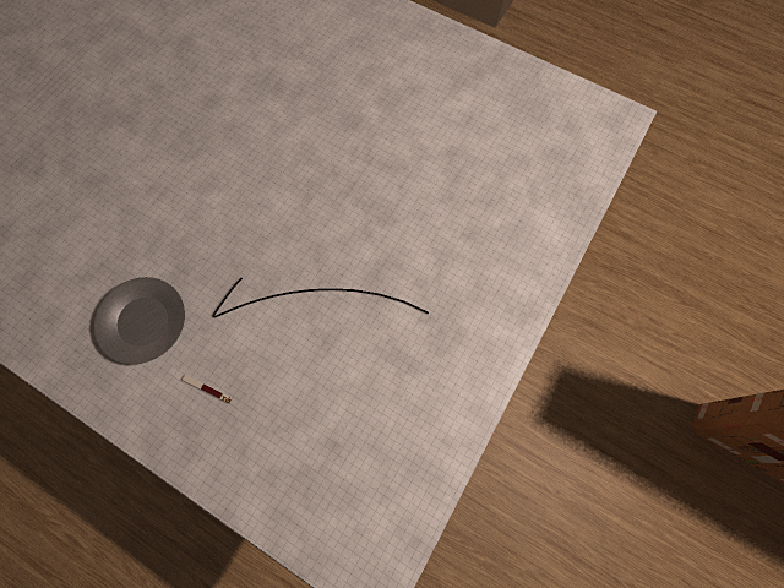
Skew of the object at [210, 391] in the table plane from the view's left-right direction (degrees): 24
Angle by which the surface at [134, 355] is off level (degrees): 20
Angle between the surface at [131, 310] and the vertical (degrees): 89
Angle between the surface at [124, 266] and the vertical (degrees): 90
